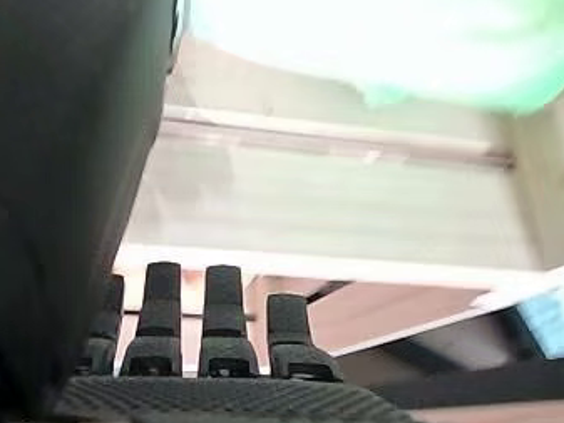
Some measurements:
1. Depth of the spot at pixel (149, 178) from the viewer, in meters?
Roughly 0.234 m from the viewpoint.
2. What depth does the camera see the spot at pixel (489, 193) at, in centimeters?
It's roughly 29.6 cm from the lens.
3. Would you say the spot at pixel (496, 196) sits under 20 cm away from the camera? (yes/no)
No
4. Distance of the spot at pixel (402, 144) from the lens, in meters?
Depth: 0.292 m.
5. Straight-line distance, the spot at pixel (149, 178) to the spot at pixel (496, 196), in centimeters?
It comes to 18.3 cm.
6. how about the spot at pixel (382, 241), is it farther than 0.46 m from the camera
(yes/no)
No
